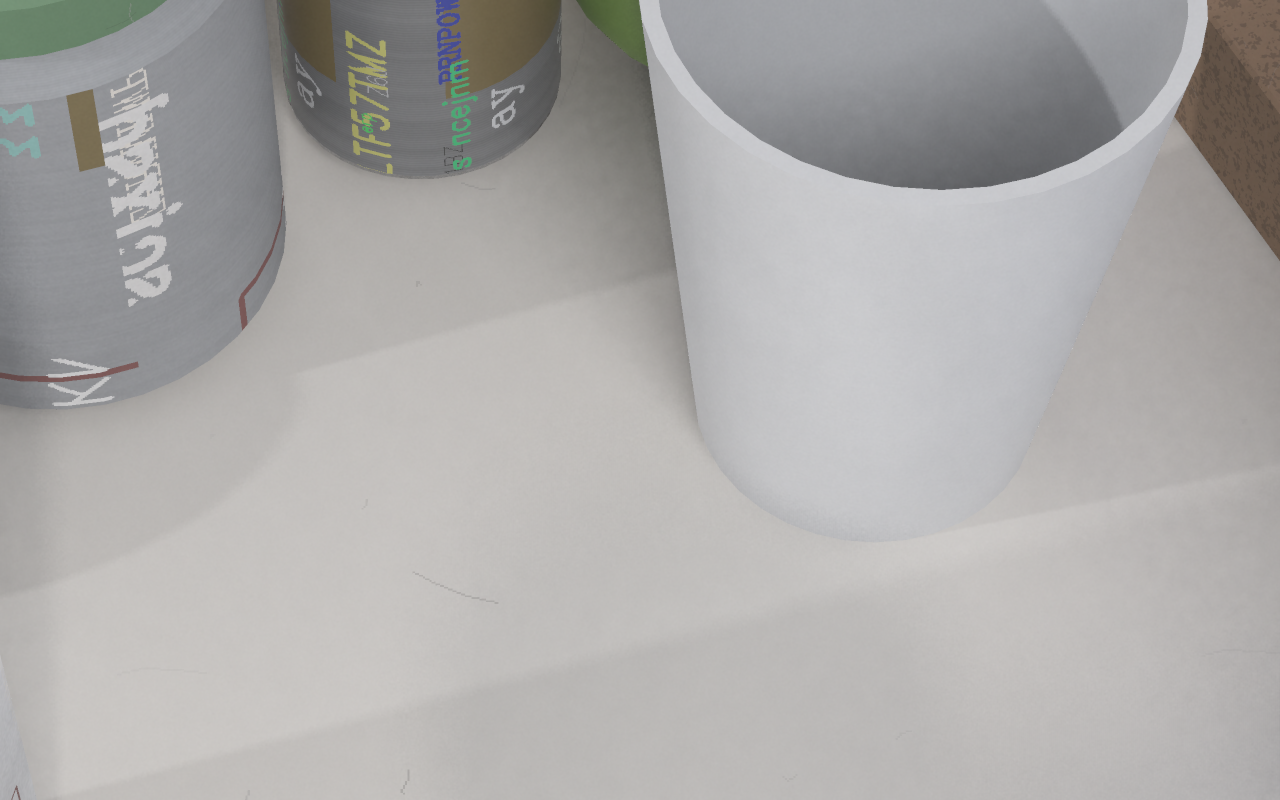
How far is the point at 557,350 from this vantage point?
614mm

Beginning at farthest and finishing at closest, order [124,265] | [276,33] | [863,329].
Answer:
[276,33] → [124,265] → [863,329]

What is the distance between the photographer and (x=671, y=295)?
622 mm

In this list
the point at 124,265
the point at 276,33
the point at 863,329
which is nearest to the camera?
the point at 863,329

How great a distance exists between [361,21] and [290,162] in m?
0.049

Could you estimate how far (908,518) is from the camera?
1.916ft

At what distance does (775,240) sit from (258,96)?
0.108 m

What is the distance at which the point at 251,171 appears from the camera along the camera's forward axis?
581 mm

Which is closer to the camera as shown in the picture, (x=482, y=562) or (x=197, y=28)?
(x=197, y=28)

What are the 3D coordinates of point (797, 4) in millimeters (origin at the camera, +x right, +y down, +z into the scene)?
(27, -67, 570)

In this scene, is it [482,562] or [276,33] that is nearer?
[482,562]

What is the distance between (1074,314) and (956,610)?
2.55 inches

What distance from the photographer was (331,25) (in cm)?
60.2

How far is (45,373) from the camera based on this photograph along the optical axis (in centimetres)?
58.7

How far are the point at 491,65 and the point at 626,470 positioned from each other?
3.08 inches

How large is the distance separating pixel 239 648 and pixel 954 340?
0.137 metres

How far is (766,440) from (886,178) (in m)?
0.062

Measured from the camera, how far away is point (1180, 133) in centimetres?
64.7

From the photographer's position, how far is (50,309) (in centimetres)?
57.2

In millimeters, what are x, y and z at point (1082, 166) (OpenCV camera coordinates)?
(66, -35, 498)

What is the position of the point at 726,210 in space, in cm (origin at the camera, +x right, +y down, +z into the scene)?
(1.3, -2.9, 51.8)

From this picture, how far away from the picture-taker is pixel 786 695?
0.573 metres
